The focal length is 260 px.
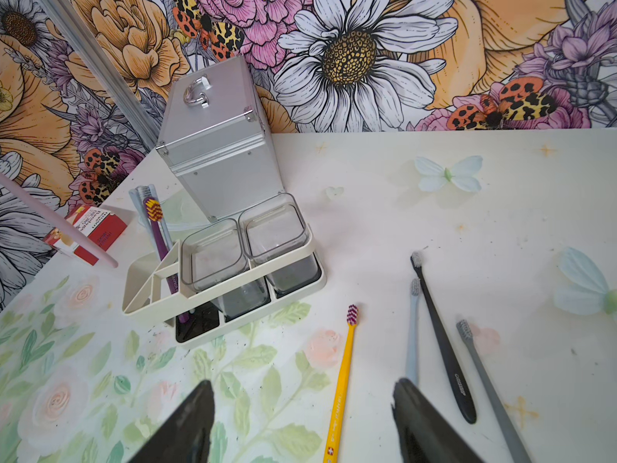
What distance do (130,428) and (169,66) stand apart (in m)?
0.682

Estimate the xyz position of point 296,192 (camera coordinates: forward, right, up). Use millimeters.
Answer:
(500, -24, 68)

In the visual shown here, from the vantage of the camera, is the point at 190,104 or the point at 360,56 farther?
the point at 360,56

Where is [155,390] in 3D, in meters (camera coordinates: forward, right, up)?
(0.336, -0.206, -0.200)

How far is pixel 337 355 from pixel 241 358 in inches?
5.02

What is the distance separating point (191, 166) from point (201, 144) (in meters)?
0.040

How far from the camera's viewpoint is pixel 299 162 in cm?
55.1

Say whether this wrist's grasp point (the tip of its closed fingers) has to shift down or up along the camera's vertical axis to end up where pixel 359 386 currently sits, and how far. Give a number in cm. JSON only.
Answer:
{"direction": "down", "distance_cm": 10.9}

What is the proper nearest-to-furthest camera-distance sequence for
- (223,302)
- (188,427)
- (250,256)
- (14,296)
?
(188,427), (250,256), (223,302), (14,296)

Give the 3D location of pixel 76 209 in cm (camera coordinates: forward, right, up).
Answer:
(57.0, -51.9, 4.6)

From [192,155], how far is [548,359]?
506mm

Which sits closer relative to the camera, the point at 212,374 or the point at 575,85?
the point at 212,374

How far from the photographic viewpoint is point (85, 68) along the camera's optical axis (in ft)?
2.132

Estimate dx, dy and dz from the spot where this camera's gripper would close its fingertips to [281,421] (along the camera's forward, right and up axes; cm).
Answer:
(19.1, -3.0, -14.5)

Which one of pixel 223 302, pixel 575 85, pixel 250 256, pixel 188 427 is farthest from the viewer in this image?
pixel 575 85

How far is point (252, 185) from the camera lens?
468 millimetres

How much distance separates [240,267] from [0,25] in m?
0.713

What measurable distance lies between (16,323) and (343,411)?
0.623m

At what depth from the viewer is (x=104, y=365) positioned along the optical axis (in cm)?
37.4

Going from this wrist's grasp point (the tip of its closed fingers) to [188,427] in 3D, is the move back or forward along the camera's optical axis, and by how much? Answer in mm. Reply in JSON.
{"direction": "back", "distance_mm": 24}

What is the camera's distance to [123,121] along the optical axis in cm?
74.0

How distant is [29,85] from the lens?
55.8cm

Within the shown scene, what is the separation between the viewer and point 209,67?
53.3 cm

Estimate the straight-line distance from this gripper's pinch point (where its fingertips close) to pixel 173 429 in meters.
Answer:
0.044

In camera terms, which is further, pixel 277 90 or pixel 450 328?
pixel 277 90

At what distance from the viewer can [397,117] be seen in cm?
54.3

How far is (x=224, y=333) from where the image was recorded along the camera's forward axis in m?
0.357
